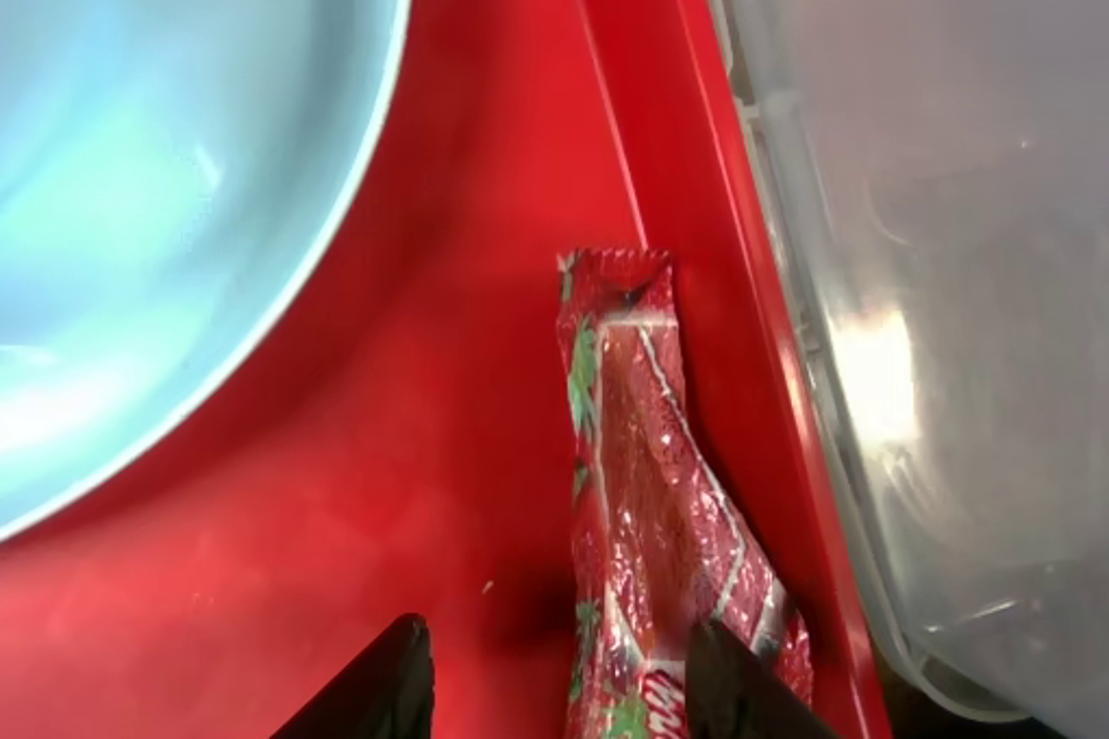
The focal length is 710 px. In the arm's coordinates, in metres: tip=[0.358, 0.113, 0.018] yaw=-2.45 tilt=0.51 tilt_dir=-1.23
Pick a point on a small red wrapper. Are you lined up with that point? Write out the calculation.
Small red wrapper: at (644, 500)
Where the gripper would land: (528, 598)
Gap right in the picture ≈ 0.017 m
Gap up in the picture ≈ 0.017 m
Picture right, in the arm's axes = (cos(yaw), sin(yaw)) = (cos(-2.45), sin(-2.45)) = (-0.770, -0.638)
Picture up, in the arm's axes = (-sin(yaw), cos(yaw)) = (0.638, -0.770)
Move = gap right × picture right + gap up × picture up = 0.017 × (-0.770, -0.638) + 0.017 × (0.638, -0.770) = (-0.002, -0.024) m
New position = tip + move = (0.358, 0.113) + (-0.002, -0.024) = (0.356, 0.089) m
Length of the move = √((-0.002)² + (-0.024)²) = 0.024 m
Lined up (within 0.02 m)? 0.024 ≥ 0.02, so no
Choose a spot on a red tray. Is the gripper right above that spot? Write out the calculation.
Red tray: at (457, 435)
Where the gripper would land: (528, 598)
Gap right in the picture ≈ -0.013 m
Gap up in the picture ≈ 0.028 m
Picture right, in the arm's axes = (cos(yaw), sin(yaw)) = (cos(-2.45), sin(-2.45)) = (-0.770, -0.638)
Picture up, in the arm's axes = (-sin(yaw), cos(yaw)) = (0.638, -0.770)
Move = gap right × picture right + gap up × picture up = -0.013 × (-0.770, -0.638) + 0.028 × (0.638, -0.770) = (0.028, -0.013) m
New position = tip + move = (0.358, 0.113) + (0.028, -0.013) = (0.386, 0.100) m
Length of the move = √(0.028² + (-0.013)²) = 0.031 m
Lined up (within 0.02 m)? 0.031 ≥ 0.02, so no
